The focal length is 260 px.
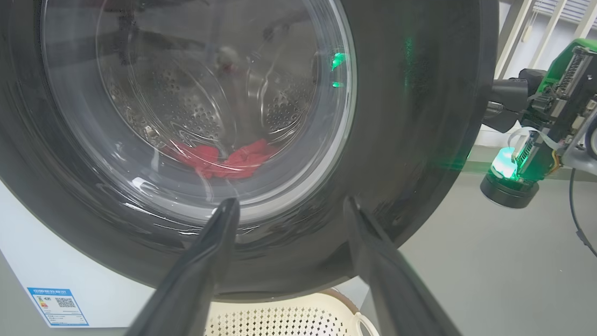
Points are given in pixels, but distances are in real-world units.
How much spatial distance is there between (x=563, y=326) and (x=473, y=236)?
0.342 metres

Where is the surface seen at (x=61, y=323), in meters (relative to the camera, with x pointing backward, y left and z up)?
(-0.429, 0.427, -0.279)

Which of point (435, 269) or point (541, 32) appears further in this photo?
point (541, 32)

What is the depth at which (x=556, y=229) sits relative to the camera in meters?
1.036

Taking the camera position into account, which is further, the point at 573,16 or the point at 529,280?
the point at 573,16

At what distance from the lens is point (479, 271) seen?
76.7 centimetres

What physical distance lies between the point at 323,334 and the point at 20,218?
1.688 ft

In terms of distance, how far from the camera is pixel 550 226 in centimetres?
105.1

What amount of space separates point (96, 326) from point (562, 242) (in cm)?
145.9

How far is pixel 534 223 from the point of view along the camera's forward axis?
3.486 ft

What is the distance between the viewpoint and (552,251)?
90.4cm

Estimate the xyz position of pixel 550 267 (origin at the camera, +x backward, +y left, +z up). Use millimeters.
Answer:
(-826, -821, -322)

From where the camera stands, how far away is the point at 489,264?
31.63 inches

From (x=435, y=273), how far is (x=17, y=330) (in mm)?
967

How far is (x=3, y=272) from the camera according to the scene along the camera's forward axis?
531mm

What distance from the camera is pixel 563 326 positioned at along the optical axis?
0.625 metres

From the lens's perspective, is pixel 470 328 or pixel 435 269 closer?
pixel 470 328

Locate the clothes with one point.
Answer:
(224, 159)
